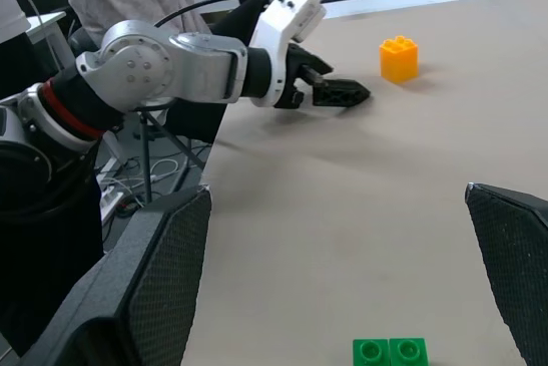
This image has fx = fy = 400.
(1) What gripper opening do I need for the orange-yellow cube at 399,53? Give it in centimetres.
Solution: 4.4 centimetres
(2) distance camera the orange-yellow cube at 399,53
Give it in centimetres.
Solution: 47.5 centimetres
